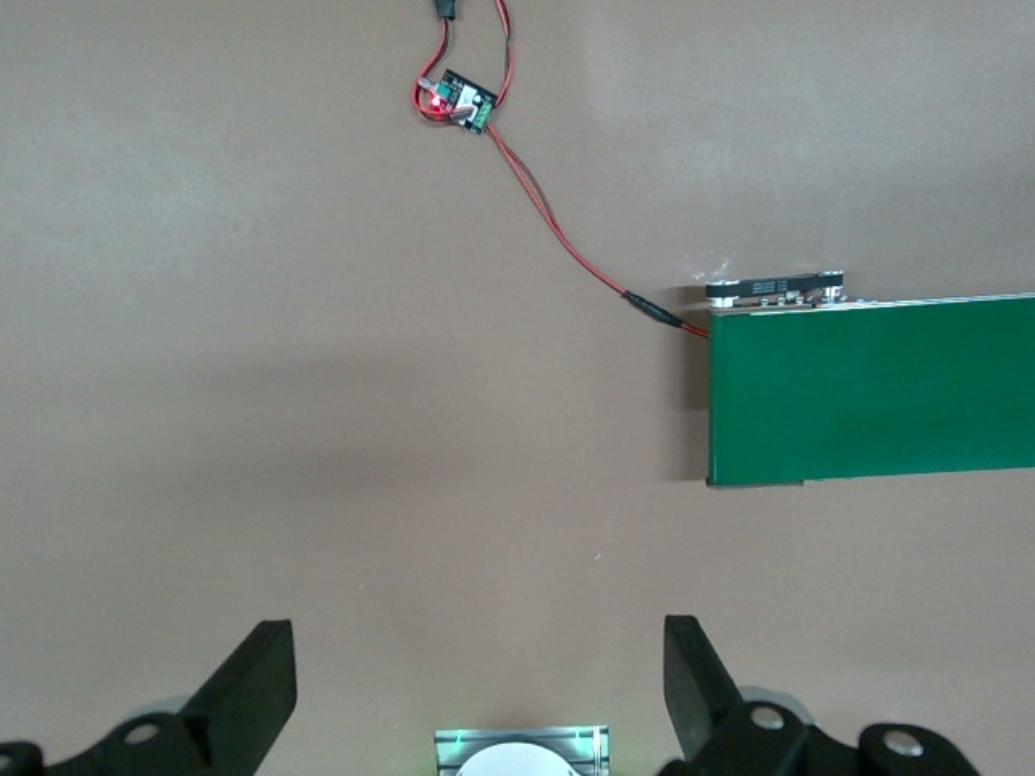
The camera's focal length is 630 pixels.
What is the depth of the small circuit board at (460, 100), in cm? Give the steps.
Physical size ~ 5.2 cm
Endpoints: (435, 87), (489, 116)
Size in the image = sqrt((489 - 435)**2 + (116 - 87)**2) = 61 px
Depth = focal length * physical size / size in the image = 630 * 5.2 / 61 = 53.7 cm
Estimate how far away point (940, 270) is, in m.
0.561
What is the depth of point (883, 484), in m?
0.614
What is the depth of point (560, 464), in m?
0.617
